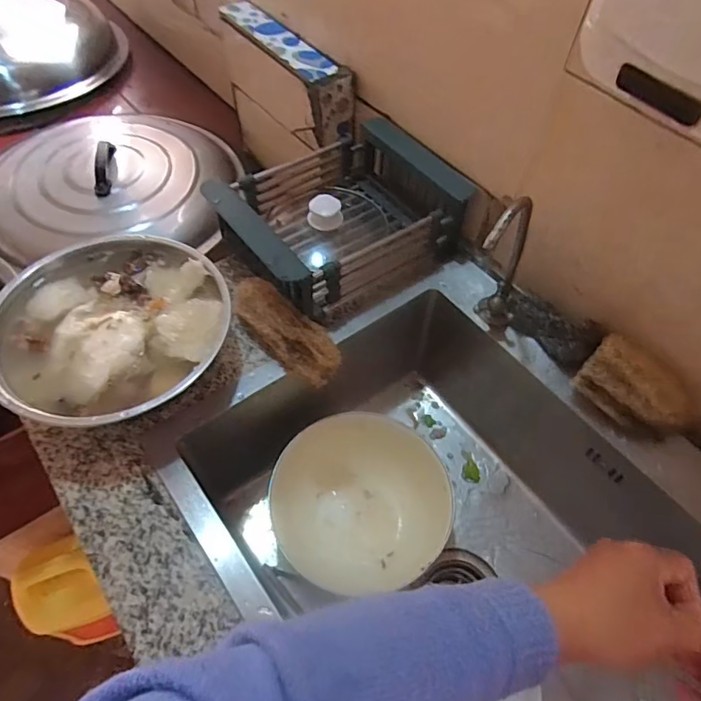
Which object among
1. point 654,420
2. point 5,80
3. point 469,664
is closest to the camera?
point 469,664

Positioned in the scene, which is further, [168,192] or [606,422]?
[168,192]

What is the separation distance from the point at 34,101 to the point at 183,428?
0.834m

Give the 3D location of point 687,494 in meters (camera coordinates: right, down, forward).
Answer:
(0.324, 0.138, 0.498)

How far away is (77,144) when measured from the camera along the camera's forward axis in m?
0.834

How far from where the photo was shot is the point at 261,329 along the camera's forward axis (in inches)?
21.75

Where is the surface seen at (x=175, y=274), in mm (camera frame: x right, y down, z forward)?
(-185, -80, 547)

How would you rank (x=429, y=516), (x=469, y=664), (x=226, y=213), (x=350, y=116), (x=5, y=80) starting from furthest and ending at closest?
(x=5, y=80), (x=350, y=116), (x=429, y=516), (x=226, y=213), (x=469, y=664)

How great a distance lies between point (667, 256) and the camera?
0.459 meters

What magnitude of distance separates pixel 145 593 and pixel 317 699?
0.917 ft

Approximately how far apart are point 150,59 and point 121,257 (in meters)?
0.750

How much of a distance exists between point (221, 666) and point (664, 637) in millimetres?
233

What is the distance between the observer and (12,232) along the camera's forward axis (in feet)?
2.497

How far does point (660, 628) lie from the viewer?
10.98 inches

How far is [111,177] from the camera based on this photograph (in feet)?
2.628

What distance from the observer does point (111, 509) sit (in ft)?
1.533

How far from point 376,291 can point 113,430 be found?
0.326 metres

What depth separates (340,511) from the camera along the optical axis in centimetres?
63.3

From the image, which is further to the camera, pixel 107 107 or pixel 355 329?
pixel 107 107

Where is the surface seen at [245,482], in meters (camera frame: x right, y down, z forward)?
(-0.132, 0.166, 0.648)

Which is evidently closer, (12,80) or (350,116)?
(350,116)

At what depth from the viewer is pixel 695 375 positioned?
19.83 inches

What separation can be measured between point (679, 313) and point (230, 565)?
0.465 m
